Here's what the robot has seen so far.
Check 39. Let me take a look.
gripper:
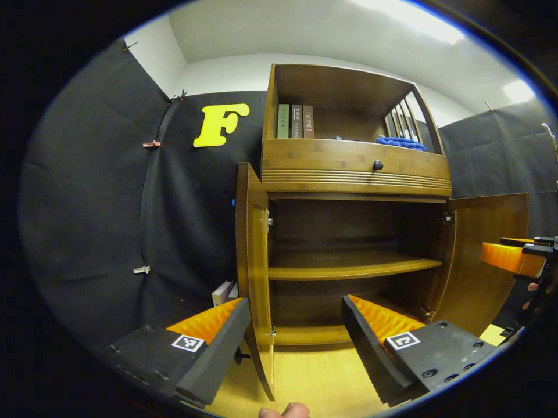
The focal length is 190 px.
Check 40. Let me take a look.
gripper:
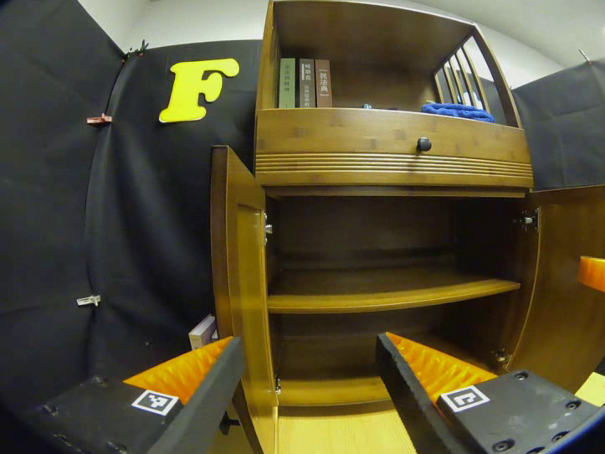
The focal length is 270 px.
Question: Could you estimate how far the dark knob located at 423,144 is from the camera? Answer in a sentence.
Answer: In camera coordinates, the dark knob located at 423,144 has a depth of 15.9 inches.

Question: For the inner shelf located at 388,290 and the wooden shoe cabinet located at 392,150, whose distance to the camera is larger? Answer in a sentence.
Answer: Between the inner shelf located at 388,290 and the wooden shoe cabinet located at 392,150, the greater distance from the camera belongs to the inner shelf.

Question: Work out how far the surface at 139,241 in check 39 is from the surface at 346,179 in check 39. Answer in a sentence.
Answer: The actual distance between the surface at 139,241 in check 39 and the surface at 346,179 in check 39 is close to 37.0 inches.

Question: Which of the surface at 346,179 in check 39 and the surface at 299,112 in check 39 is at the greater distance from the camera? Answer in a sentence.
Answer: Between the surface at 346,179 in check 39 and the surface at 299,112 in check 39, the greater distance from the camera belongs to the surface at 299,112 in check 39.

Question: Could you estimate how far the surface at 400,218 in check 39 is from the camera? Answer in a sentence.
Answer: The range from the camera to the surface at 400,218 in check 39 is 27.0 inches.

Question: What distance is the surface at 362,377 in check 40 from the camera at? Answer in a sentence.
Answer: Seen from the camera, the surface at 362,377 in check 40 lies at a depth of 23.5 inches.

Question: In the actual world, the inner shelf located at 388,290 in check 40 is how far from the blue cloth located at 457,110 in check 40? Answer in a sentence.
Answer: The direct distance between the inner shelf located at 388,290 in check 40 and the blue cloth located at 457,110 in check 40 works out to 19.4 inches.

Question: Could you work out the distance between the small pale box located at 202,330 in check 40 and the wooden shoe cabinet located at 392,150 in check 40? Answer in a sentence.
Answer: The actual distance between the small pale box located at 202,330 in check 40 and the wooden shoe cabinet located at 392,150 in check 40 is close to 24.3 inches.

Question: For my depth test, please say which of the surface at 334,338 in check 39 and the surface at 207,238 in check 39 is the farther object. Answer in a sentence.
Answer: Between the surface at 334,338 in check 39 and the surface at 207,238 in check 39, the more distant from the lens is the surface at 207,238 in check 39.

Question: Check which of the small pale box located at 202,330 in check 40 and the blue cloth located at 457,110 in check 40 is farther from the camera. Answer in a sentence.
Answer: Out of the small pale box located at 202,330 in check 40 and the blue cloth located at 457,110 in check 40, the one further from the camera is the small pale box.

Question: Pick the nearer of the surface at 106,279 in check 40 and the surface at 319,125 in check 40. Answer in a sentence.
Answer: Out of the surface at 106,279 in check 40 and the surface at 319,125 in check 40, closest to the camera is the surface at 319,125 in check 40.

